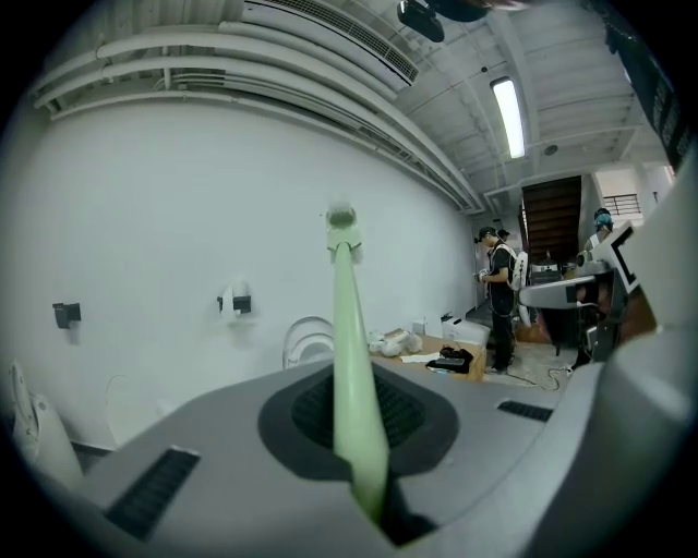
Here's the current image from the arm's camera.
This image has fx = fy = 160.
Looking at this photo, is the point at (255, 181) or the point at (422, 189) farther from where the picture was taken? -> the point at (422, 189)
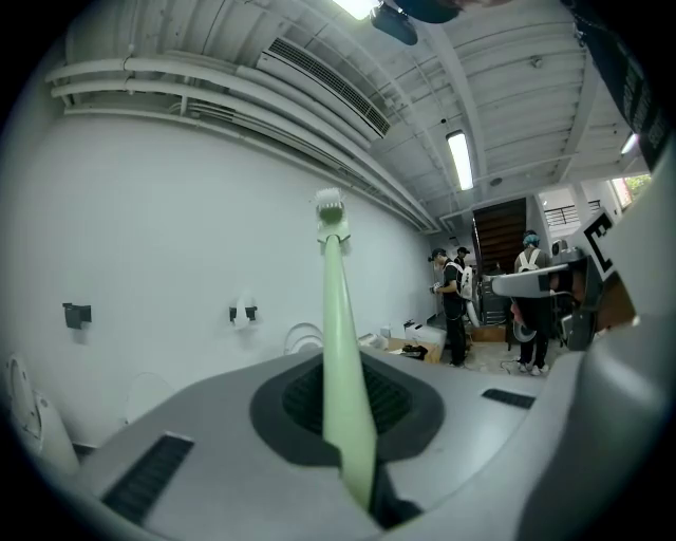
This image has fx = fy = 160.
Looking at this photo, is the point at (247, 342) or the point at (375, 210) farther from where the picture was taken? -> the point at (375, 210)
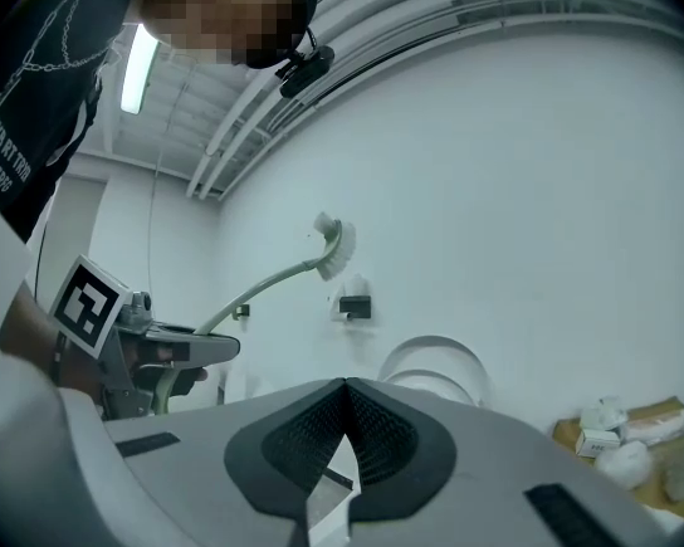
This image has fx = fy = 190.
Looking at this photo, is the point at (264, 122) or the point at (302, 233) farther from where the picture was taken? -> the point at (264, 122)
